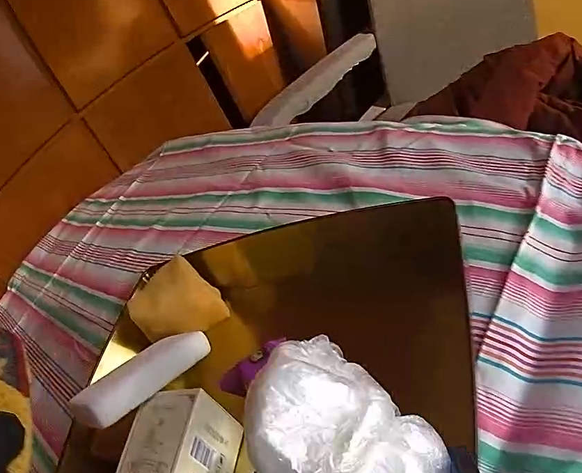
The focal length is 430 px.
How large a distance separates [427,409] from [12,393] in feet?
0.693

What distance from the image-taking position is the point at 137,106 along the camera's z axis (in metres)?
1.041

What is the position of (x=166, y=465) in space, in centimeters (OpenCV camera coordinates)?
(-7.1, 11.5, 19.6)

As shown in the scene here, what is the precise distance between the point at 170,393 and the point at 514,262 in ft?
0.776

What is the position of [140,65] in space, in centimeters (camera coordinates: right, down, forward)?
(-40.4, -47.0, 103.2)

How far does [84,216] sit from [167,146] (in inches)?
8.29

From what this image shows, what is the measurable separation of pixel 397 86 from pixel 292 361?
39.39 inches

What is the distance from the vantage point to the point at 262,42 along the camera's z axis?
132.3cm

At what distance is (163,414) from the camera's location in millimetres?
228

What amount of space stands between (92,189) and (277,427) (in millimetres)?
1018

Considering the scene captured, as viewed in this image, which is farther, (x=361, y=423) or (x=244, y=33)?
(x=244, y=33)

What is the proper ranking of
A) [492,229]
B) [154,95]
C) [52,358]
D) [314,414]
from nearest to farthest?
1. [314,414]
2. [492,229]
3. [52,358]
4. [154,95]

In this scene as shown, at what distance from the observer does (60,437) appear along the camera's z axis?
35.0 centimetres

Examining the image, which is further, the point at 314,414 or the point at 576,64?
the point at 576,64

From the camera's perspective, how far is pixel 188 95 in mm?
1162

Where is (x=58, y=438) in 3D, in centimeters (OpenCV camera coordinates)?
(-24.4, 18.0, 35.1)

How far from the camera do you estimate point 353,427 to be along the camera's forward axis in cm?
8.8

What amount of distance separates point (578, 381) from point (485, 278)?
9.6cm

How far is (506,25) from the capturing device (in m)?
0.732

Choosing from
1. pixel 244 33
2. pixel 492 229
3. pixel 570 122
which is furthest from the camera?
pixel 244 33

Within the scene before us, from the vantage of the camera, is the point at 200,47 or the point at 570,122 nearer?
the point at 570,122

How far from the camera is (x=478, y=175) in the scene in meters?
0.349

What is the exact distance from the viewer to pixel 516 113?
0.456m
